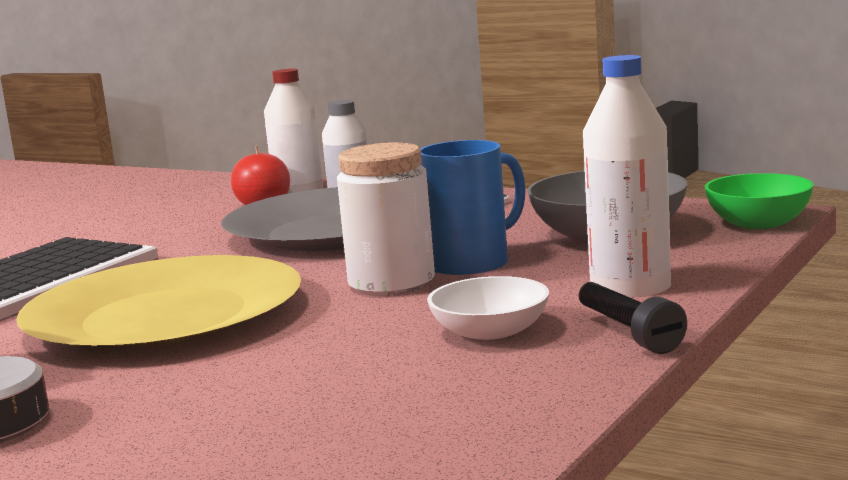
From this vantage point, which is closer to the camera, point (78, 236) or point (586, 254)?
point (586, 254)

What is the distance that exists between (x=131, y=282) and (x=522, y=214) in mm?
407

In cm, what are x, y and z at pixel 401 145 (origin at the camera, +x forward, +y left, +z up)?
(102.7, 1.9, 8.1)

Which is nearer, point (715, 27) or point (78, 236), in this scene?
point (78, 236)

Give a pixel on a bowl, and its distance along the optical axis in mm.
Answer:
(759, 207), 1084 mm

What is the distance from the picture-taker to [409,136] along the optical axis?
4.48 m

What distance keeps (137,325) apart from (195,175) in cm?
62.7

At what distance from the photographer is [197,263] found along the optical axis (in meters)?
1.10

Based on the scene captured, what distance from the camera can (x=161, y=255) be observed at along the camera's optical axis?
3.946 feet

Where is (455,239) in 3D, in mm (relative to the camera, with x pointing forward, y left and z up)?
(1046, -28, 0)

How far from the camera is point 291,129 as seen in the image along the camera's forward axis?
1.38 meters

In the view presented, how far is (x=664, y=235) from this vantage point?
955mm

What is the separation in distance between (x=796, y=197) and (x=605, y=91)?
0.838ft

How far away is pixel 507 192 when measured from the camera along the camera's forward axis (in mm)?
1342

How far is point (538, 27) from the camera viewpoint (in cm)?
389.7

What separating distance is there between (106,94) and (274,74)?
2.47 meters

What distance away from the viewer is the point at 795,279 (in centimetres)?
289.8

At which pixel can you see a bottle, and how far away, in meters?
[627, 185], 0.933 meters

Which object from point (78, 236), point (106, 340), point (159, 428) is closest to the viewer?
point (159, 428)
